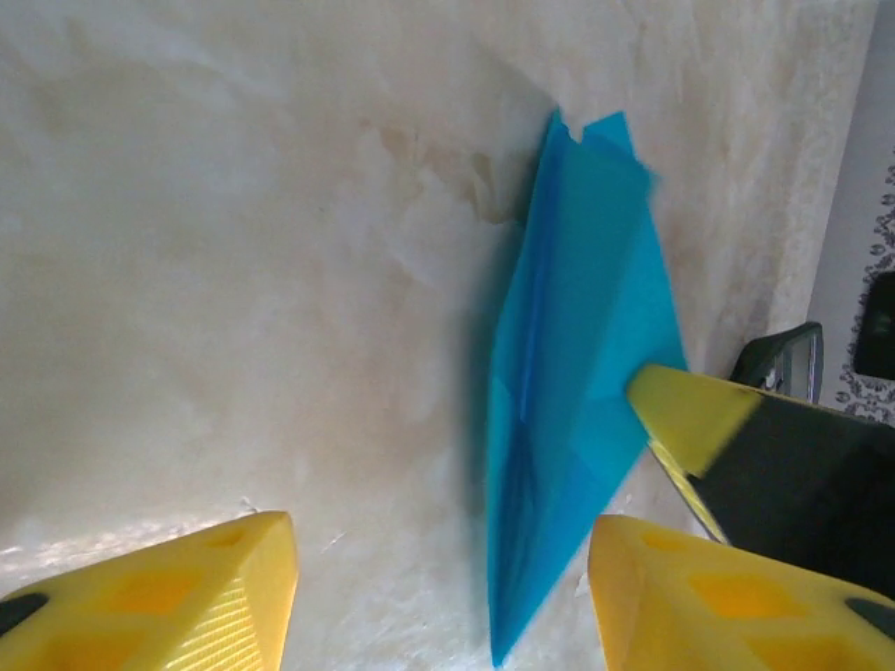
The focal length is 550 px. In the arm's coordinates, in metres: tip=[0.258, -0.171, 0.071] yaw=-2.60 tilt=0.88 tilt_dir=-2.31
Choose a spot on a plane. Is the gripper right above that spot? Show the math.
Plane: at (574, 392)
Spot straight below the gripper: (257, 445)
Offset right in the image: about 0.097 m
Offset up in the image: about -0.004 m
Image right, in the arm's axes = (cos(yaw), sin(yaw)) = (cos(-2.60), sin(-2.60)) = (-0.857, -0.516)
Image up, in the arm's axes = (-sin(yaw), cos(yaw)) = (0.516, -0.857)
Move = offset right * image right + offset up * image up = 0.097 * (-0.857, -0.516) + (-0.004) * (0.516, -0.857) = (-0.085, -0.047) m
Target = tip + move = (0.258, -0.171) + (-0.085, -0.047) = (0.173, -0.218) m
Distance to move = sqrt((-0.085)^2 + (-0.047)^2) = 0.097 m
Lined up (within 0.02 m)? 0.097 >= 0.02, so no
